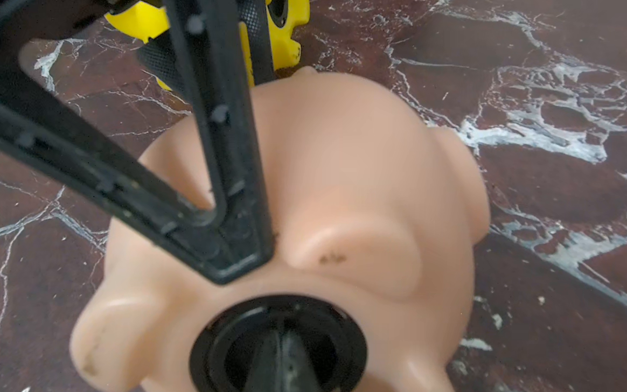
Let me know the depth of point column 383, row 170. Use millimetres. Maybe 90mm.
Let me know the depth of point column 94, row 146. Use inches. 2.6in or so.
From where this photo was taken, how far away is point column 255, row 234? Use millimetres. Roughly 75mm from the viewpoint.
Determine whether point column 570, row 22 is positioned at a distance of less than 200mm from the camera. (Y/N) N
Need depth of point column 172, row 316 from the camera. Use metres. Roughly 0.083m.
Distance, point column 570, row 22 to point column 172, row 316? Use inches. That's roughly 13.2in.
